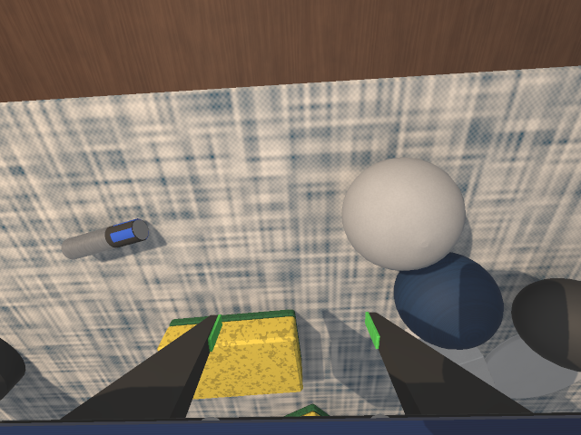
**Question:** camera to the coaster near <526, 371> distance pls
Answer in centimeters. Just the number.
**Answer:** 22.9

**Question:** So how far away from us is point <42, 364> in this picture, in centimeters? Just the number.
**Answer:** 22.7

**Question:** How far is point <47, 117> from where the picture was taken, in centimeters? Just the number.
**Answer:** 13.4

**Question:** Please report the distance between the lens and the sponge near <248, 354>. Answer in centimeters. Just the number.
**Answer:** 18.0

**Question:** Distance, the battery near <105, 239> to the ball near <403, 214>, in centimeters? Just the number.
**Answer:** 16.5

